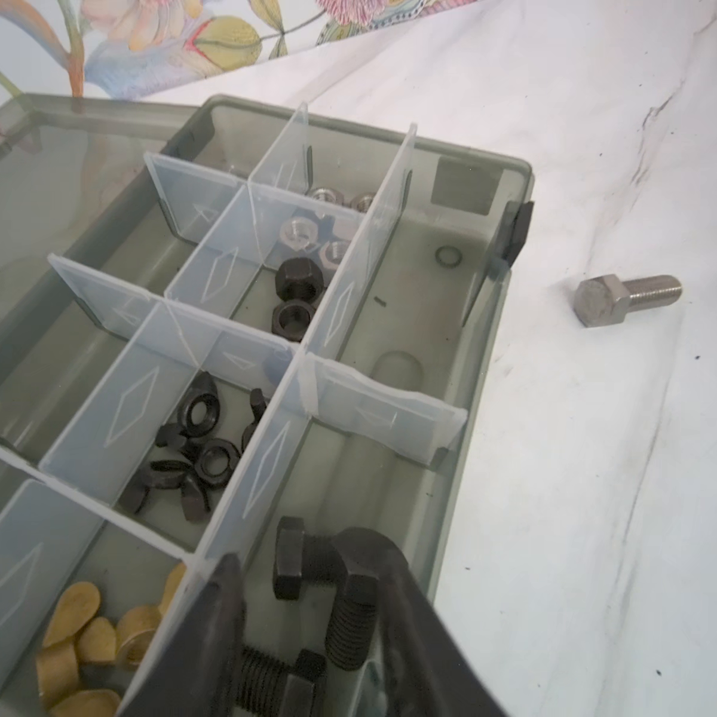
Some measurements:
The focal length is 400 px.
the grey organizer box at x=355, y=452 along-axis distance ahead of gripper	84 mm
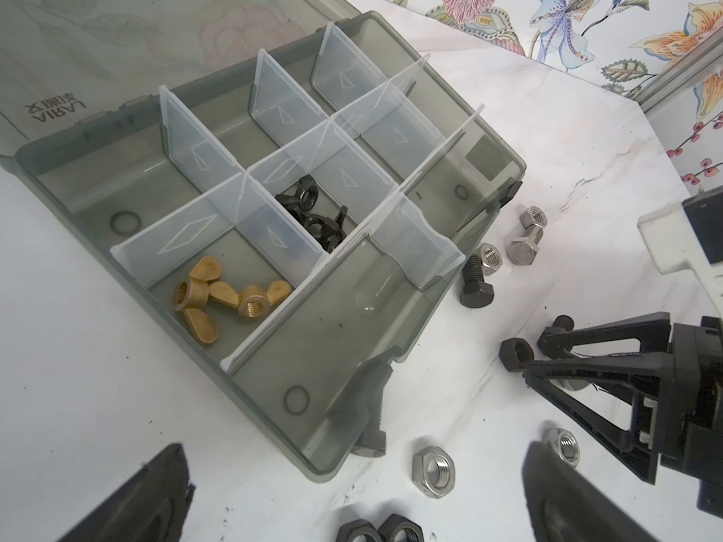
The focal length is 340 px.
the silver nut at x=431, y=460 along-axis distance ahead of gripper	79 mm
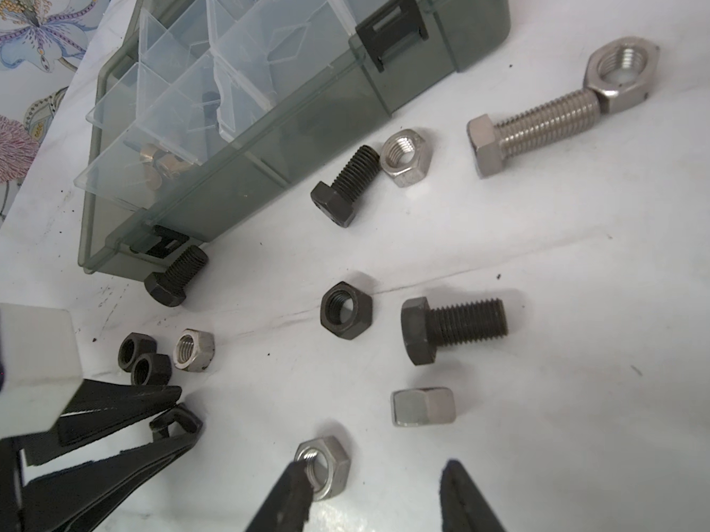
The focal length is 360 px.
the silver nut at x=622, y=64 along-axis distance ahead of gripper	106 mm
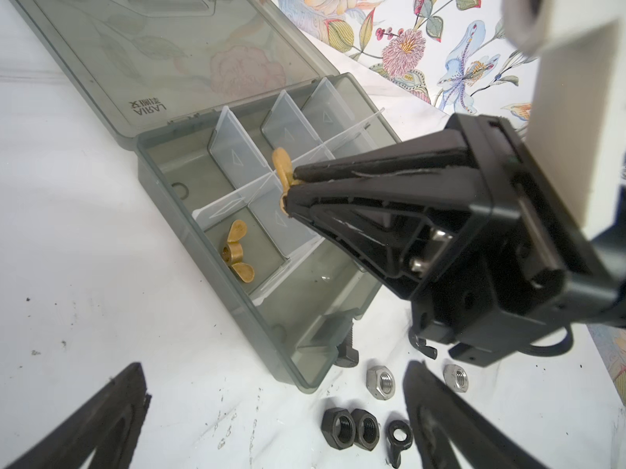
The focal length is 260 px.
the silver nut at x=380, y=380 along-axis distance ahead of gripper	94 mm
